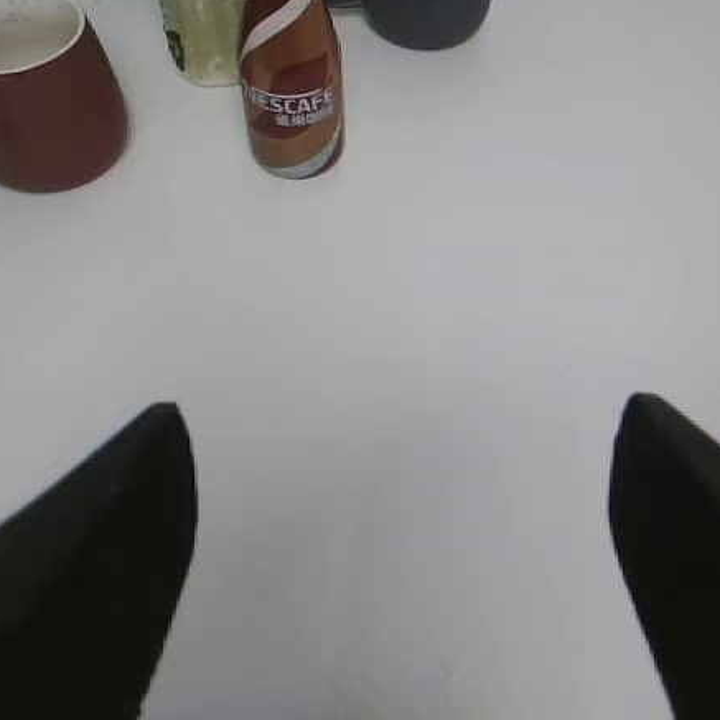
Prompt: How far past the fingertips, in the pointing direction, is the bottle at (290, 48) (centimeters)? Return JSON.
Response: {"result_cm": 32.2}

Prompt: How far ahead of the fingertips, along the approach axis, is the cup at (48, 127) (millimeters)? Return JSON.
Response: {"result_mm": 323}

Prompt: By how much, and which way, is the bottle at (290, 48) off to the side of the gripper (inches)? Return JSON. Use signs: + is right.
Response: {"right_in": -2.1}

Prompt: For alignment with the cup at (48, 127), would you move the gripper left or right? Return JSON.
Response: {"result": "left"}

